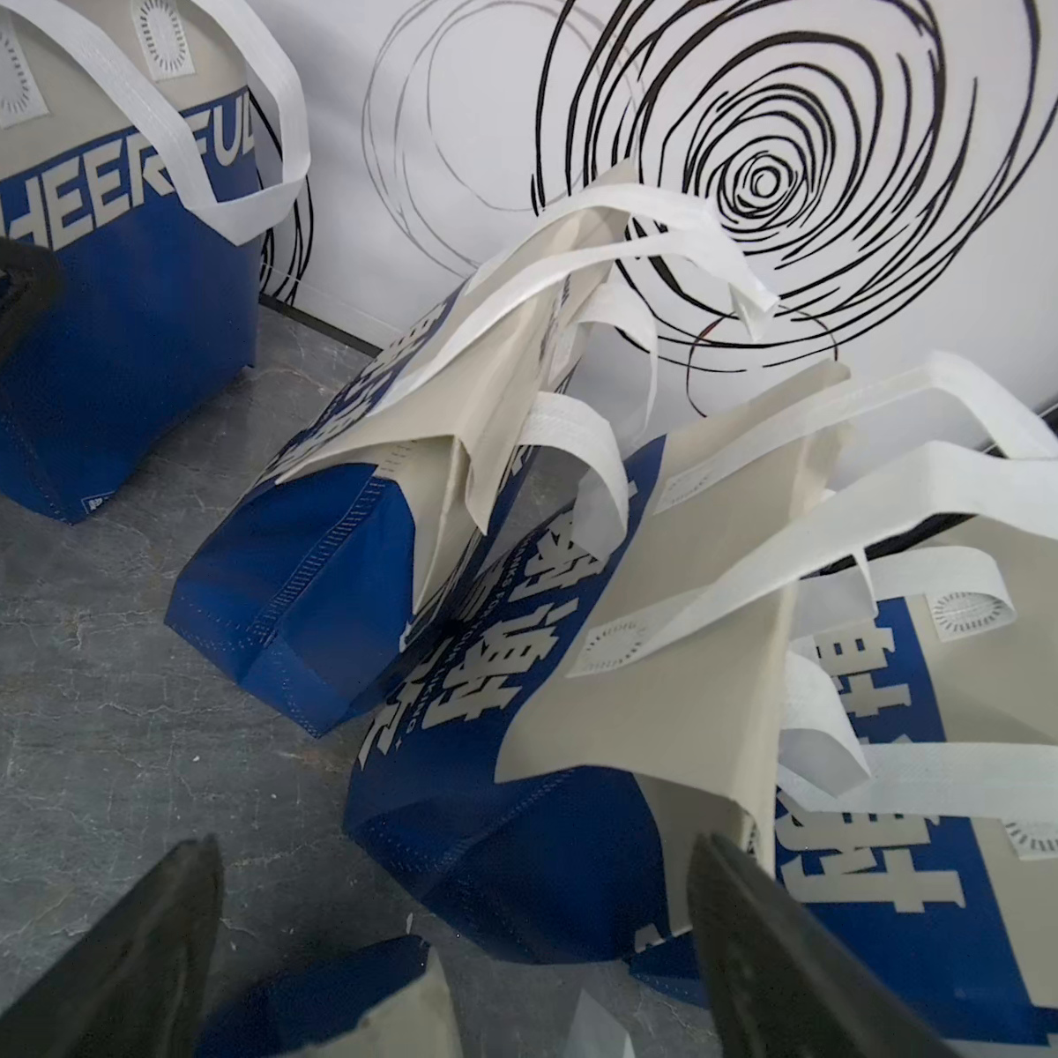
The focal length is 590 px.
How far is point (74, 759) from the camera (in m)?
0.309
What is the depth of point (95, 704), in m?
0.325
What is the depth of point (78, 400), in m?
0.313
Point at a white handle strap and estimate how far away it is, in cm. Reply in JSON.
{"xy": [1034, 494], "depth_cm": 16.5}
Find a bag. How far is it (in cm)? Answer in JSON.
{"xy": [582, 733], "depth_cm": 16.4}
